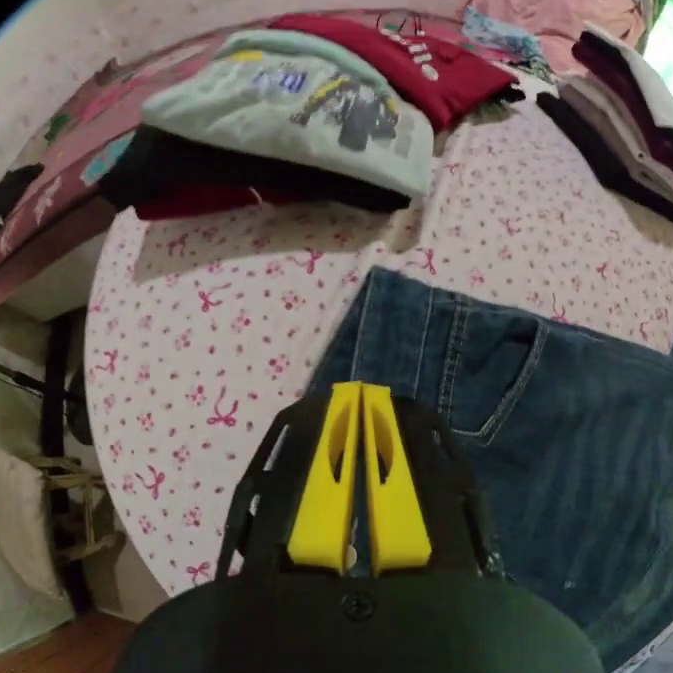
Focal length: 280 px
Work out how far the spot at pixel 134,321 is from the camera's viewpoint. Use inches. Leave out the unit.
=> 9.5
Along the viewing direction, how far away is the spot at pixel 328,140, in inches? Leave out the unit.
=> 7.4
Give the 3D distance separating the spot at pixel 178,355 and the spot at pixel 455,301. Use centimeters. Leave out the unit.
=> 23.1
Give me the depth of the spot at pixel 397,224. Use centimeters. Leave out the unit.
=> 25.3
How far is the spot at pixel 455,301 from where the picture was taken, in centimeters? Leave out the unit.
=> 20.6
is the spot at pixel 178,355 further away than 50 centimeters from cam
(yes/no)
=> no
